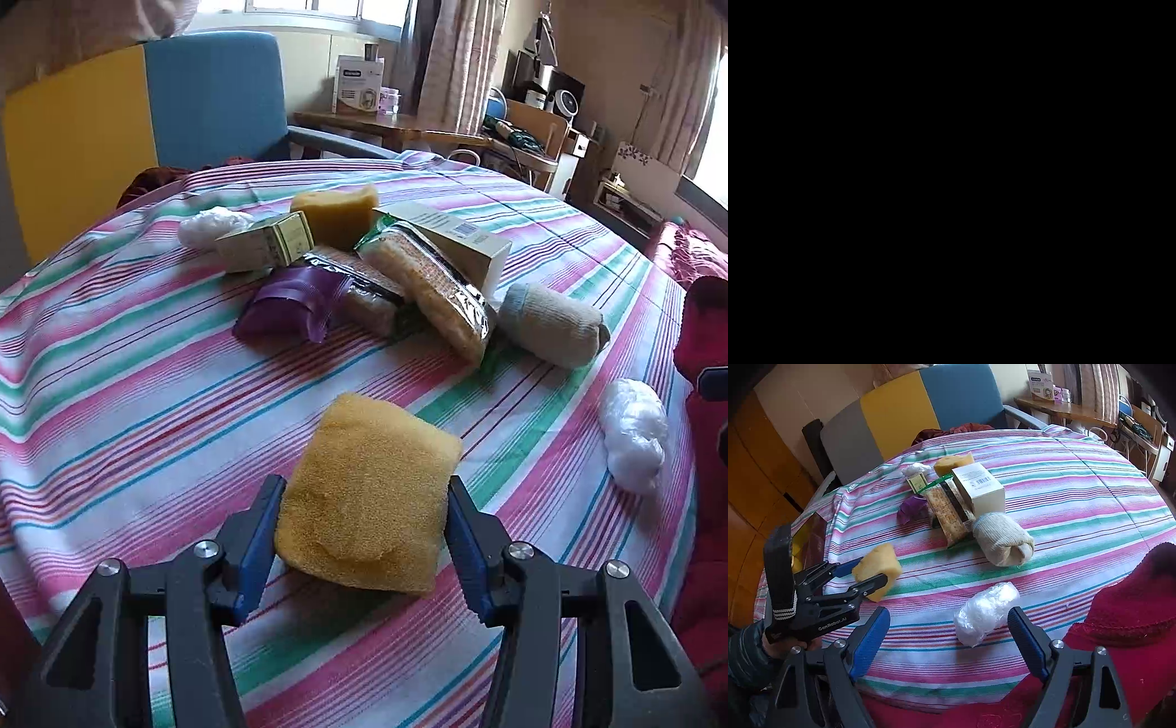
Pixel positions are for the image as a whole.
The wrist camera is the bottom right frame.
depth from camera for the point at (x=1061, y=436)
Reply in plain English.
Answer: In camera coordinates, the point at (x=1061, y=436) has a depth of 350 mm.
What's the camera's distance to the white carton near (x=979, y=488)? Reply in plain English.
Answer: The camera sees the white carton near (x=979, y=488) at a depth of 219 mm.
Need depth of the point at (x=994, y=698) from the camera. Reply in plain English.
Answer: The estimated depth of the point at (x=994, y=698) from the camera is 129 mm.
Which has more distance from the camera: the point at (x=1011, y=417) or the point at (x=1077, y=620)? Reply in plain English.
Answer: Out of the point at (x=1077, y=620) and the point at (x=1011, y=417), the one further from the camera is the point at (x=1011, y=417).
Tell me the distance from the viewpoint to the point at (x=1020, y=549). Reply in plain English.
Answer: The scene depth at the point at (x=1020, y=549) is 168 mm.
